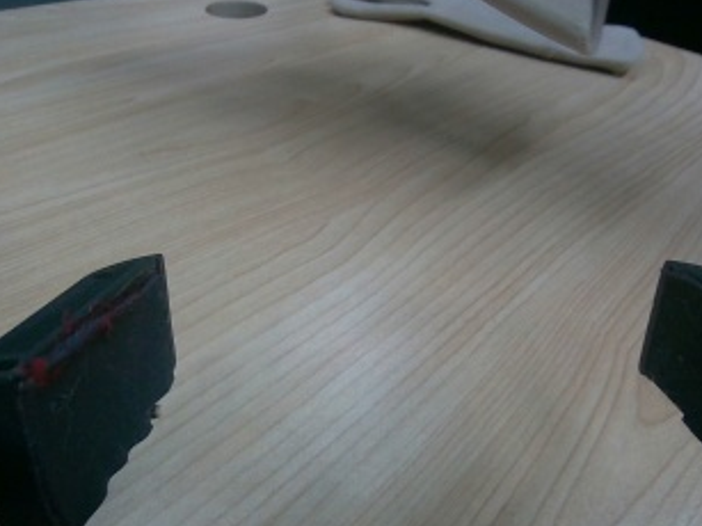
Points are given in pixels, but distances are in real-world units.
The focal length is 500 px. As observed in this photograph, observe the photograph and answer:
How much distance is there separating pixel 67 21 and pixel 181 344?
1.077ft

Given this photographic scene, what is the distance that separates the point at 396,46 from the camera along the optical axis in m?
0.363

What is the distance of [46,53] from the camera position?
0.320 m

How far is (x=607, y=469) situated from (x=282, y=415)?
90 millimetres

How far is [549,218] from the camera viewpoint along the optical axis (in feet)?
0.714

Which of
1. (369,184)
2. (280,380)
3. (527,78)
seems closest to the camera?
(280,380)

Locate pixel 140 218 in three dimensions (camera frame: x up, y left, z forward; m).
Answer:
(0.018, 0.085, 0.202)

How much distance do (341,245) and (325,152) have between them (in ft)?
0.236

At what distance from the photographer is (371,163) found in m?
0.243

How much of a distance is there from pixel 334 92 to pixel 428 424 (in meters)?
0.221

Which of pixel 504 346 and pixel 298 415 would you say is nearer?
pixel 298 415

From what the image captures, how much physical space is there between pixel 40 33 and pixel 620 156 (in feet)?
1.263

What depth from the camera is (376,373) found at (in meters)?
0.152

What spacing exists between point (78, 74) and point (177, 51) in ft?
0.213

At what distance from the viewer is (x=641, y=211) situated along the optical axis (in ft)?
0.741

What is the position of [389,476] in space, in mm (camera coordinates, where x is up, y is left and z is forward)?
(-56, -10, 129)

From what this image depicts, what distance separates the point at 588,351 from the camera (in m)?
0.163

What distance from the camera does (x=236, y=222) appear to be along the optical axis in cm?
20.4

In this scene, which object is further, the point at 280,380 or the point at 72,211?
the point at 72,211

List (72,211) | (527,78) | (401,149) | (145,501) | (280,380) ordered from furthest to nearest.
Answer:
(527,78), (401,149), (72,211), (280,380), (145,501)

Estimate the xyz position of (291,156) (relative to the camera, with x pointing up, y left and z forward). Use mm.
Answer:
(52, 29, 244)

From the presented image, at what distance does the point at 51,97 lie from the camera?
0.907ft

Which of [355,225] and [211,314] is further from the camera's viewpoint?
[355,225]
